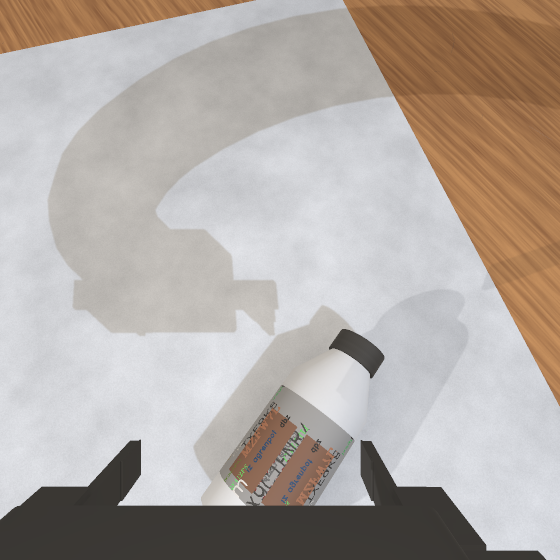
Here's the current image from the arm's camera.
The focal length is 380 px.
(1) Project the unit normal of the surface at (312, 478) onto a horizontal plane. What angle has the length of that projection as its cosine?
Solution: 54 degrees
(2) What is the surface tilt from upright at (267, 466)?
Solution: 74 degrees
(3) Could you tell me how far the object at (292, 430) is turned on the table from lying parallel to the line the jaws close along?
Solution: 53 degrees
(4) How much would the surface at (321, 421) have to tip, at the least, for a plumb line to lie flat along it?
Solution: 84 degrees
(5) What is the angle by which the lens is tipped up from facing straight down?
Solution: 20 degrees
